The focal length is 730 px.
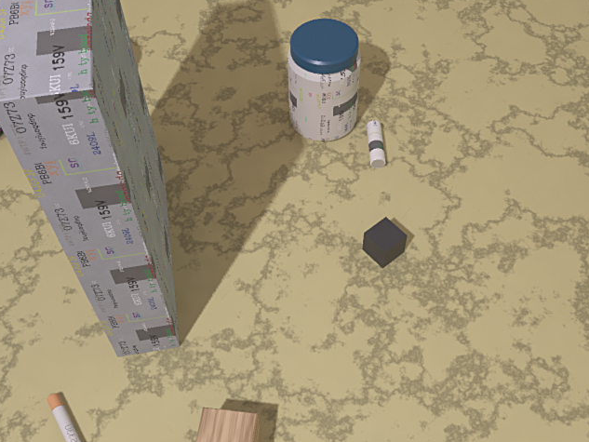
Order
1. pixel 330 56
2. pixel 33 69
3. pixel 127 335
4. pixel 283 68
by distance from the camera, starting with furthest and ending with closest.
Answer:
pixel 283 68, pixel 330 56, pixel 127 335, pixel 33 69

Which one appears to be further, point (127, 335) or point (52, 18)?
point (127, 335)

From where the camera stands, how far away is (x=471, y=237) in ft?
2.164

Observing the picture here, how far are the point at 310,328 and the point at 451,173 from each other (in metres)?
0.214

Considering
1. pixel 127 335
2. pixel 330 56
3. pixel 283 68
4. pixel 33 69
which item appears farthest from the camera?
pixel 283 68

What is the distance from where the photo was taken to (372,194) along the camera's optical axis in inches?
27.15

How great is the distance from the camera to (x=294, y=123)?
724 mm

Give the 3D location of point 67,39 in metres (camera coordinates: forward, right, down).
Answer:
(0.384, -0.119, -0.095)

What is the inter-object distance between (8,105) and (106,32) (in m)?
0.104

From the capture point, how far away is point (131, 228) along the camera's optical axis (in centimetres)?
46.1

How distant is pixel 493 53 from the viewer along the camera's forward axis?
79.8cm

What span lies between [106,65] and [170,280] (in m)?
0.234

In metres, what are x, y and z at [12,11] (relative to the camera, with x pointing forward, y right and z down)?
(0.398, -0.153, -0.114)

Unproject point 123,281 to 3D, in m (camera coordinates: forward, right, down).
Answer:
(0.509, -0.119, 0.042)

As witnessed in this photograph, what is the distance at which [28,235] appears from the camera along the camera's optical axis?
2.198 ft

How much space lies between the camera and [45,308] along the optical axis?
2.054ft

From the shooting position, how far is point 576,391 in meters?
0.574

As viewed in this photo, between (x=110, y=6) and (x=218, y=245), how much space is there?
9.69 inches

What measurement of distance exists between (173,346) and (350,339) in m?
0.145

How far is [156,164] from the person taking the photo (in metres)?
0.645

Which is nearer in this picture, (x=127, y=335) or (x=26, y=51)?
(x=26, y=51)

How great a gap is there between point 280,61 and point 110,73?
0.384m
